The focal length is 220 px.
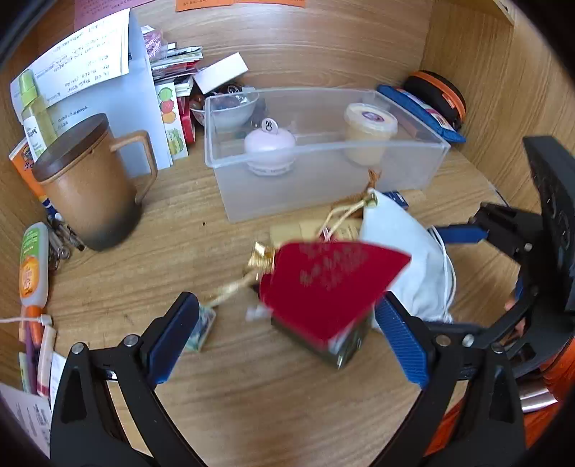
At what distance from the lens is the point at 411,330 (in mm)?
74

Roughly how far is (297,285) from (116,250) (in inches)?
7.54

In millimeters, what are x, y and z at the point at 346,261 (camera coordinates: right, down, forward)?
(29, 14, 107)

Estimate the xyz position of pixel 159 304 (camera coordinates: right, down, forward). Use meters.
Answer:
(-0.103, 0.057, 0.149)

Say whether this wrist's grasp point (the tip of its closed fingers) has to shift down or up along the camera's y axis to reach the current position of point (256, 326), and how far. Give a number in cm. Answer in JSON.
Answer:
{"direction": "down", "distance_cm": 3.2}

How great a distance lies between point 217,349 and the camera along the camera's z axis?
13.4 centimetres

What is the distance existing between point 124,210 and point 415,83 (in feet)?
1.793

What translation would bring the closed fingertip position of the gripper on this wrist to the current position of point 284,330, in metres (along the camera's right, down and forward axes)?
(-0.002, 0.033, 0.014)

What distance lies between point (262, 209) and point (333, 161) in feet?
0.249

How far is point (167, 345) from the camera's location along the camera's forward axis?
69 mm

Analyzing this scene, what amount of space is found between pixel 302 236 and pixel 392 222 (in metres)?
0.068

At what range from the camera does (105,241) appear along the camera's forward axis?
160 millimetres

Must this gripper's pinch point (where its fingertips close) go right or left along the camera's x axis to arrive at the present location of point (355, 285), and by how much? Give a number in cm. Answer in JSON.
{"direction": "right", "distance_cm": 3.2}

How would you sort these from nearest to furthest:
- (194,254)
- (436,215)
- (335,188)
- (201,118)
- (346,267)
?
(346,267)
(194,254)
(335,188)
(436,215)
(201,118)

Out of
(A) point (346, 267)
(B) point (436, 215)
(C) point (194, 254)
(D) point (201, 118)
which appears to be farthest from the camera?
(D) point (201, 118)

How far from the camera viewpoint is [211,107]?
0.228m

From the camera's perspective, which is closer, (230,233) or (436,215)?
(230,233)

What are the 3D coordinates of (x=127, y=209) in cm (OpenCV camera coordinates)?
(-15.4, -2.2, 17.0)

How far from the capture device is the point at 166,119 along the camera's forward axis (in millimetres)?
213

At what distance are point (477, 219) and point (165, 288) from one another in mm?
275

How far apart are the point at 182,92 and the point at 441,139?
1.032ft

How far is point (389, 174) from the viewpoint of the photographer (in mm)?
209

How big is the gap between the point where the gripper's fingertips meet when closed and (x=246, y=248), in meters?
0.069

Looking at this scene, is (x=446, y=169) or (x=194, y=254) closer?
(x=194, y=254)

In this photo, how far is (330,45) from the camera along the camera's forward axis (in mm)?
293

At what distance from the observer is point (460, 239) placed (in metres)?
0.150

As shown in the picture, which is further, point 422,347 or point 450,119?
point 450,119
